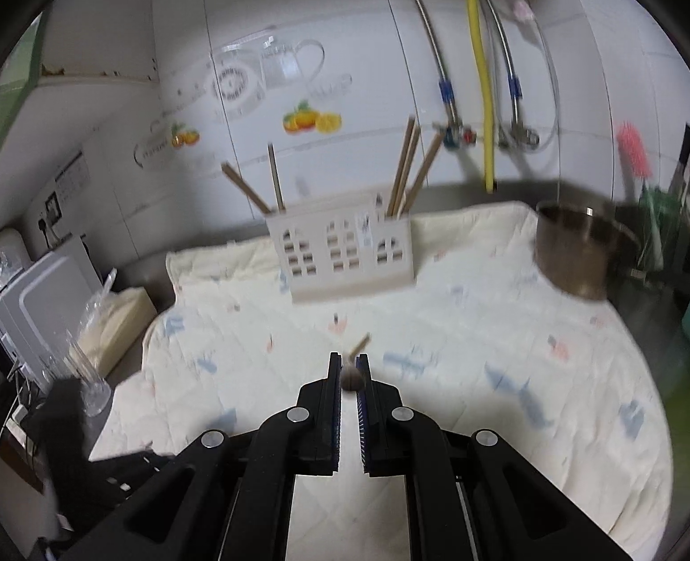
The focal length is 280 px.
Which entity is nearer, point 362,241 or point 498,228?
point 362,241

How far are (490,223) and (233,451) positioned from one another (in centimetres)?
51.9

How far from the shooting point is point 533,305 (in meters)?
0.297

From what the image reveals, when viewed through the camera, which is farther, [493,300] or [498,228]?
[498,228]

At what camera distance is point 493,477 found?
4.7cm

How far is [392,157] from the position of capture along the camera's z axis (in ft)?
1.467

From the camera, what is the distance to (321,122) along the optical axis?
1.365ft

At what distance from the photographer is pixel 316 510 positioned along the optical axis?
0.504 ft

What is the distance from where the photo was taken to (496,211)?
1.480 ft

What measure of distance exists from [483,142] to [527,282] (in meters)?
0.275

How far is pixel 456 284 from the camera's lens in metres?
0.379

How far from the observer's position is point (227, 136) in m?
0.419

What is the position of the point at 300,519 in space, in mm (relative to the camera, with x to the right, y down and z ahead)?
(-34, 180, 147)

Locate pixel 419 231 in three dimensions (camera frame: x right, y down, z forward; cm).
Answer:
(13.1, -8.7, 46.7)

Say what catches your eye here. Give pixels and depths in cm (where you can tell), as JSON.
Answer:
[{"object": "wrapped box", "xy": [114, 320], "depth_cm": 40.9}, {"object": "glass pitcher", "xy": [87, 373]}, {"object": "metal pot", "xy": [577, 253], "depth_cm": 25.3}]

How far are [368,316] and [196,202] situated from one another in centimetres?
40.4

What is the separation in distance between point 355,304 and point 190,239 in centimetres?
38.7
